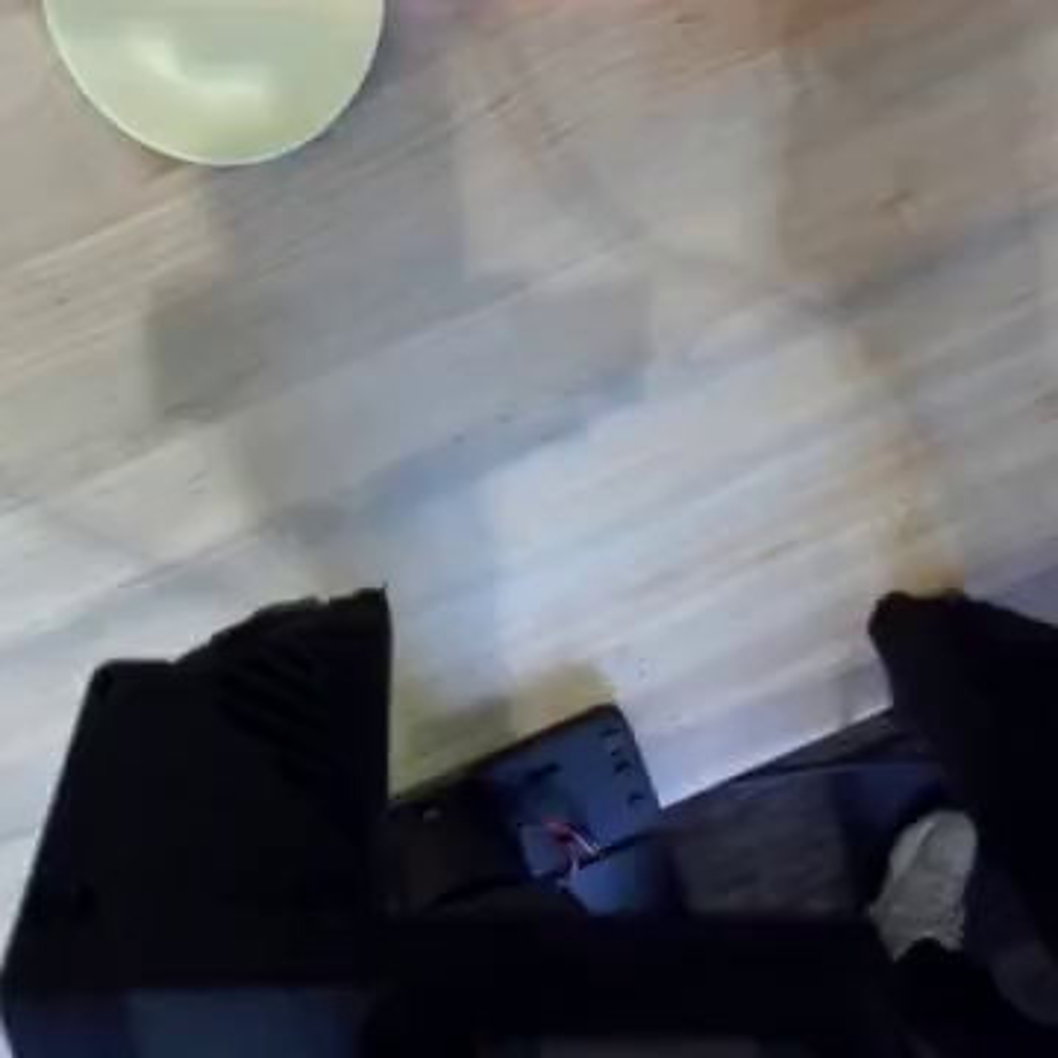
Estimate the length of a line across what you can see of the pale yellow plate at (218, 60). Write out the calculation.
Actual size ≈ 10.0 cm
Edge pixels: (74, 83), (362, 83)
Size in the image = 362 − 74 = 288 px
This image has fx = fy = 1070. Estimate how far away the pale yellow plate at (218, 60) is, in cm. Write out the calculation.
Depth = focal length × actual size ÷ size in the image = 1070 × 10.0 ÷ 288 = 37.2 cm
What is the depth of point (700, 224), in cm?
42.6
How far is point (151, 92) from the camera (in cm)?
37.5
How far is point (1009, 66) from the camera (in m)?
0.421
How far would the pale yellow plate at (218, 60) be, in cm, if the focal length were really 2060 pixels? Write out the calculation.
Depth = focal length × actual size ÷ size in the image = 2060 × 10.0 ÷ 288 = 71.5 cm
